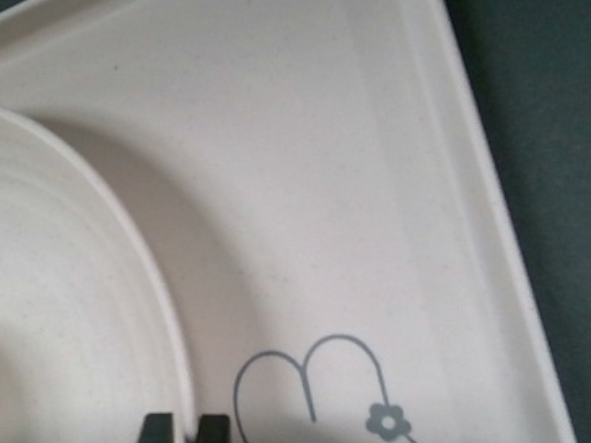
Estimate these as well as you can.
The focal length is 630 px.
[request] What is the depth value of the point at (321, 256)? Round it.
[reply] Looks like 17 centimeters.
[request] What distance is there between the point at (525, 298) and the point at (437, 36)? Round it.
[reply] Looks like 7 centimeters.
[request] Looking at this photo, is the point at (75, 39) or the point at (367, 175) farther from where the picture was taken?
[reply] The point at (75, 39) is deeper.
[request] How far off is the point at (525, 298) from whoever took this picture? Round it.
[reply] 16 centimeters from the camera.
[request] Between the point at (437, 36) and the point at (153, 59), what's closest to the camera?
[reply] The point at (437, 36), it seems.
[request] Let me know the depth of the point at (479, 308). Round it.
[reply] Close to 16 centimeters.
